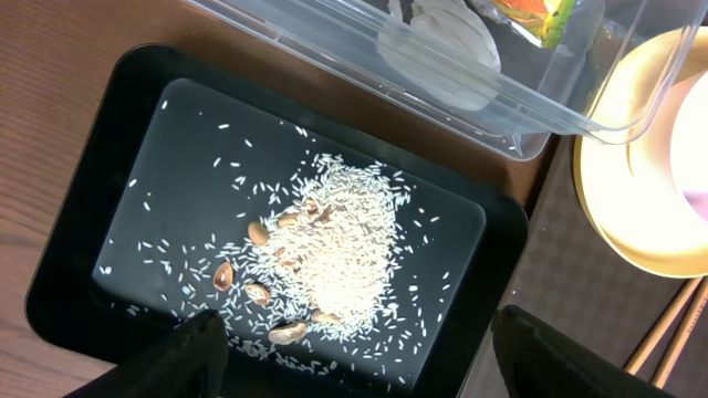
so is the yellow plate at x=639, y=228 left of the tool tip or what
A) No
B) Yes
A)
From the jaws, how far left or right is the black tray at x=74, y=316?
A) 0.184 meters left
B) 0.184 meters right
A)
What depth would a depth sensor at the camera report for the yellow plate at x=639, y=228?
A) 0.418 meters
B) 0.286 meters
B)
What is the remaining forward travel for the fingers to reach the black tray at x=74, y=316?
A) 0.104 meters
B) 0.039 meters
C) 0.064 meters
D) 0.024 meters
A)
